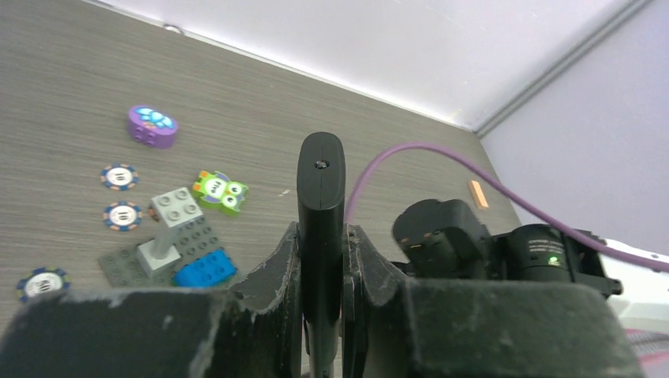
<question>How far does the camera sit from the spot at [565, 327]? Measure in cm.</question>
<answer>approx. 3 cm</answer>
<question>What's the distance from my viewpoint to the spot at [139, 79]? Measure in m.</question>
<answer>approx. 0.53 m</answer>
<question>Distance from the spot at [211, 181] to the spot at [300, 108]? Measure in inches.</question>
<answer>approx. 11 in</answer>
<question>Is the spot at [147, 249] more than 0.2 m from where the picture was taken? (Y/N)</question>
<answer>Y</answer>
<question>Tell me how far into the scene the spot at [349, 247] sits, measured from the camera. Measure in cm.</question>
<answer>approx. 11 cm</answer>
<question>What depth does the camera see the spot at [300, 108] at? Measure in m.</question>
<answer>approx. 0.69 m</answer>
